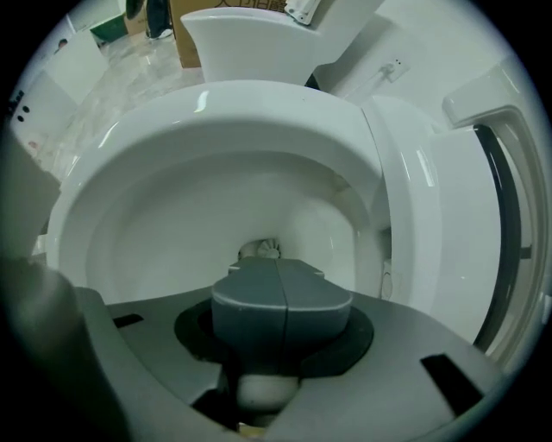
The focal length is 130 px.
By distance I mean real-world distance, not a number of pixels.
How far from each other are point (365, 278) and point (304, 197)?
0.524ft

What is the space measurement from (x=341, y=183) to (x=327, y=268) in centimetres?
14.9

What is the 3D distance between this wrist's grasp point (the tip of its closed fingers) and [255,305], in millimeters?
53

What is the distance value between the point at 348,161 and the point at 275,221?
16.8 centimetres

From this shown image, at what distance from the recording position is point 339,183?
17.1cm

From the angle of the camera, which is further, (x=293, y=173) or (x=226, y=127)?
(x=293, y=173)

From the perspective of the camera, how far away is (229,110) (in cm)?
7.6

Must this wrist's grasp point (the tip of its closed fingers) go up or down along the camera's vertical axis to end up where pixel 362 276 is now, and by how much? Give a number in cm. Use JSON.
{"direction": "down", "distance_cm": 4.1}

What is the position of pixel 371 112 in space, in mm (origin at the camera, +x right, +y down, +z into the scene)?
(100, -108, 96)

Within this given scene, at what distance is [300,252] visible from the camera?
0.26 meters

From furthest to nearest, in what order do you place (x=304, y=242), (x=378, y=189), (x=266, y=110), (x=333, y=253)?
(x=304, y=242)
(x=333, y=253)
(x=378, y=189)
(x=266, y=110)

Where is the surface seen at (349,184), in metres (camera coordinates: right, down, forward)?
(0.088, -0.038, 0.141)

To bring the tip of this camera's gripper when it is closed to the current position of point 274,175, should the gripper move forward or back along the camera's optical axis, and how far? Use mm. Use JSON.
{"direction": "forward", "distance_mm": 69}

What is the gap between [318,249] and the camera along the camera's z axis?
0.23 metres

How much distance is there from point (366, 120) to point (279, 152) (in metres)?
0.10

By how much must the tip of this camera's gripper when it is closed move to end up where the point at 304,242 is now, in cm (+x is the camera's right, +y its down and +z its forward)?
(6.4, -0.4, 13.9)

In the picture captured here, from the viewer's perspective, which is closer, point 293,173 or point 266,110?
point 266,110

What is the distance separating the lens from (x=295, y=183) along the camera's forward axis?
18.9 cm

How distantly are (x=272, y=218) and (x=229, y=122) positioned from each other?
0.18 metres

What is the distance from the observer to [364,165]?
0.355 feet

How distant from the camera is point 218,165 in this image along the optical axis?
0.461 feet

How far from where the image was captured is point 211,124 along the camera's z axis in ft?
0.26

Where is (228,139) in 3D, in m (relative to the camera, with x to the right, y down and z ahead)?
(-0.039, -0.064, 0.096)

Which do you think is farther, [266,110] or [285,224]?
[285,224]

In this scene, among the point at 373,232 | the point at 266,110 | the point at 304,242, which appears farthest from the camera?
the point at 304,242

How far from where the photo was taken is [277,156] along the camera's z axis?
0.478ft
